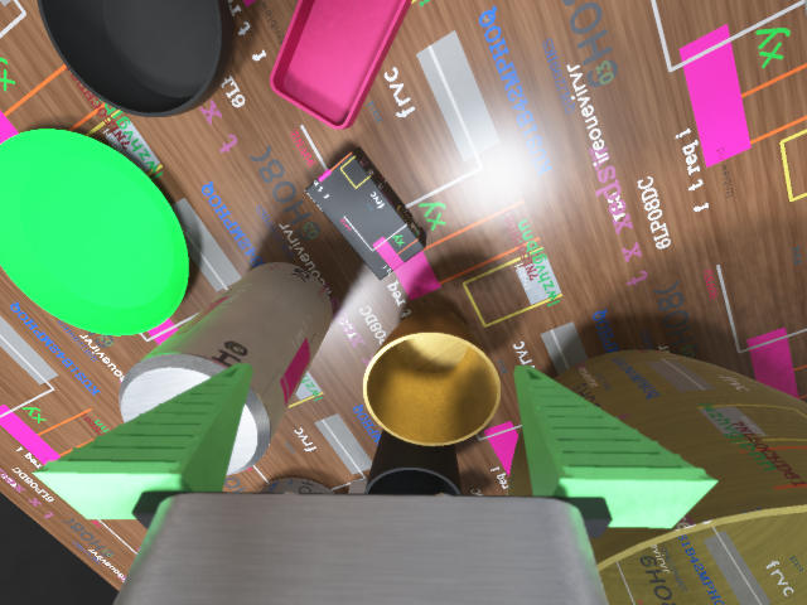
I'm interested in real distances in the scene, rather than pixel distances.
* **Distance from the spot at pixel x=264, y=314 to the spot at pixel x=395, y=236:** 8.0cm
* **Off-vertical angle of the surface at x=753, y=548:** 14°
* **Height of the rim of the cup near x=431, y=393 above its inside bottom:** 5.6cm
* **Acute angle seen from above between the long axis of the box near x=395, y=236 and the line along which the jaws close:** 52°
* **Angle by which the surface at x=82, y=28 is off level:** 69°
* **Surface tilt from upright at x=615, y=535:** 1°
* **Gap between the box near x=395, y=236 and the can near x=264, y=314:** 4.2cm
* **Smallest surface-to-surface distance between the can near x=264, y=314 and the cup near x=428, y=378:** 3.2cm
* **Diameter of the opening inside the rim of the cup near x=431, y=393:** 7.3cm
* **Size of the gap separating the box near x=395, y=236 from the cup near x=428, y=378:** 3.0cm
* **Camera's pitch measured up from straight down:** 25°
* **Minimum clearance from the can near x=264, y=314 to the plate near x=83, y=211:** 2.9cm
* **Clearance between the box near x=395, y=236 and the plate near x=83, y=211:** 8.8cm
